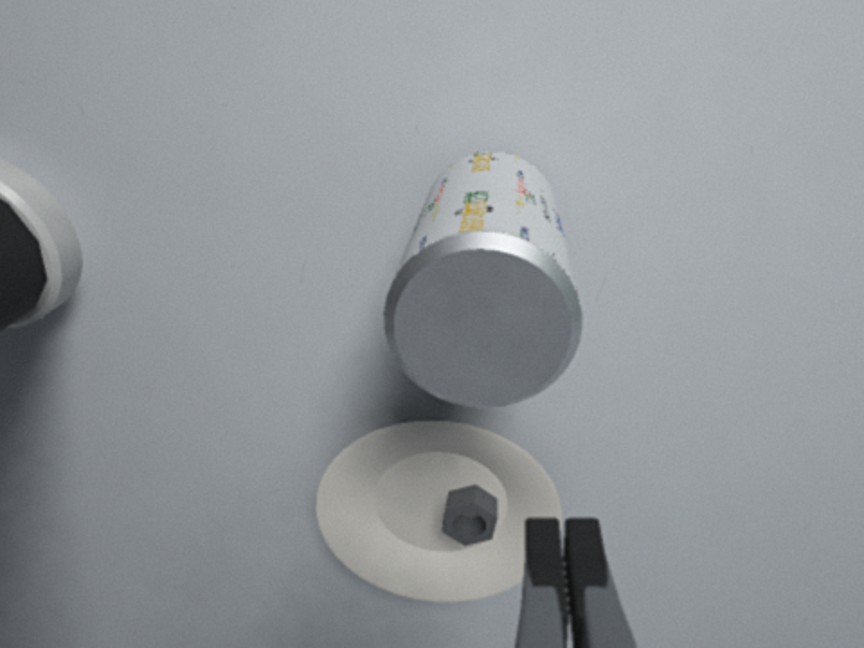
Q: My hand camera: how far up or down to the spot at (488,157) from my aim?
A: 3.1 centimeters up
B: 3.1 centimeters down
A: A
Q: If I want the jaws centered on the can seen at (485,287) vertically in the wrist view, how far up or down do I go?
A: 1.3 centimeters up
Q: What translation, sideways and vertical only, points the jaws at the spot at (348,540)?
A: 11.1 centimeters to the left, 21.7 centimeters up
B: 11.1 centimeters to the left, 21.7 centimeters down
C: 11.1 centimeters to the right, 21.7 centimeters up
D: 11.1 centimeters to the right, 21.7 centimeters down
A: B
